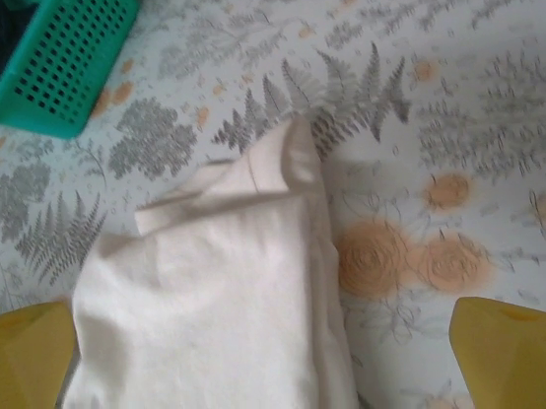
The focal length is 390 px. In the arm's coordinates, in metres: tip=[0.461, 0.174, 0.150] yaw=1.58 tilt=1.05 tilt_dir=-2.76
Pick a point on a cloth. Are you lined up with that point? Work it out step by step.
Cloth: at (224, 311)
Where the gripper would land if it went straight down: (400, 348)
Gap right in the picture ≈ -0.072 m
Gap up in the picture ≈ 0.018 m
Picture right, in the arm's axes = (cos(yaw), sin(yaw)) = (cos(1.58), sin(1.58)) = (-0.009, 1.000)
Picture up, in the arm's axes = (-sin(yaw), cos(yaw)) = (-1.000, -0.009)
Move = gap right × picture right + gap up × picture up = -0.072 × (-0.009, 1.000) + 0.018 × (-1.000, -0.009) = (-0.017, -0.072) m
Target = tip + move = (0.461, 0.174) + (-0.017, -0.072) = (0.444, 0.102) m
Distance to move = √((-0.017)² + (-0.072)²) = 0.074 m
Lined up (within 0.02 m)? 0.074 ≥ 0.02, so no
